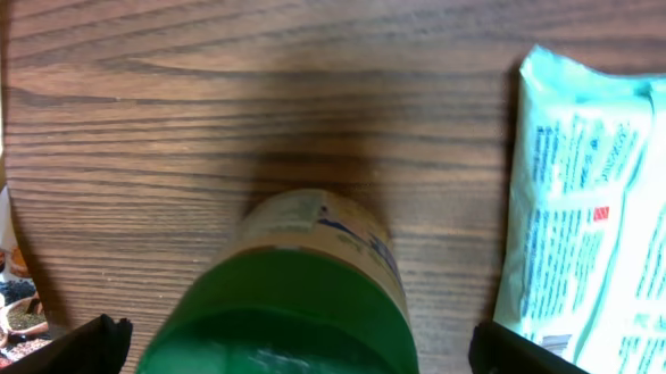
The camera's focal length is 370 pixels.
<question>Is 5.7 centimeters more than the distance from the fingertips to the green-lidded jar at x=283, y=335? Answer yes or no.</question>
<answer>yes</answer>
